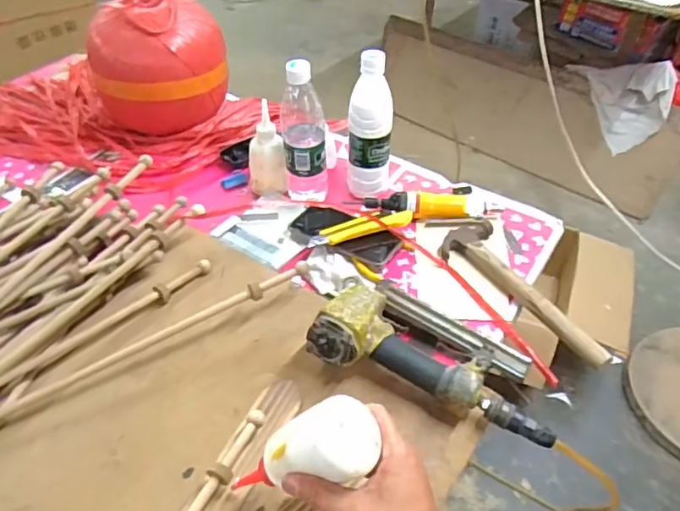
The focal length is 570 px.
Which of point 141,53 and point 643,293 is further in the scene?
point 643,293

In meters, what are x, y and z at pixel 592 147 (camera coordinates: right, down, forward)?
(0.766, -0.327, 1.730)

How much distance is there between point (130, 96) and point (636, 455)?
1.15 meters

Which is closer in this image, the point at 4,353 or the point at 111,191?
the point at 4,353

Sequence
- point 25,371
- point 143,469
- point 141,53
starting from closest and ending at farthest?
point 143,469
point 25,371
point 141,53

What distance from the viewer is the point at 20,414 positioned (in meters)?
0.61

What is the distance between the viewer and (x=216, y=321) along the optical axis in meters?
0.70

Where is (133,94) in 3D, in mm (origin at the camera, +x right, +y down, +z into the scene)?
(-323, -251, 889)

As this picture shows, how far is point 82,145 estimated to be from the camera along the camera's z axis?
0.95m

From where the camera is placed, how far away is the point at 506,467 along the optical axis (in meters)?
1.21

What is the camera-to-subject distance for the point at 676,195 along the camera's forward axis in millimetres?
1803

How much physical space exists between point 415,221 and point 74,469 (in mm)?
536

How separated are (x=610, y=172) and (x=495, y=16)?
2.543 ft

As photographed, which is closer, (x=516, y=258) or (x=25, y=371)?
(x=25, y=371)

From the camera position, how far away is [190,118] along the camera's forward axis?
95.8cm

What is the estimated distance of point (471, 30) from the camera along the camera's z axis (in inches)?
85.85

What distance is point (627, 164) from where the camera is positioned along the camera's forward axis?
5.519 ft

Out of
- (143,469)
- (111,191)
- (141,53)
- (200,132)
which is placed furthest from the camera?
(200,132)

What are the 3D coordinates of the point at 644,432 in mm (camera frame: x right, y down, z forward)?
(663, 385, 1240)

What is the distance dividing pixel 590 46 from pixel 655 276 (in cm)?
74.2

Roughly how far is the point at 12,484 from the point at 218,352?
0.24m

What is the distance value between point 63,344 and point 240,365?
21.0cm

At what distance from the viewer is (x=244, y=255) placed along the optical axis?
78.7 centimetres
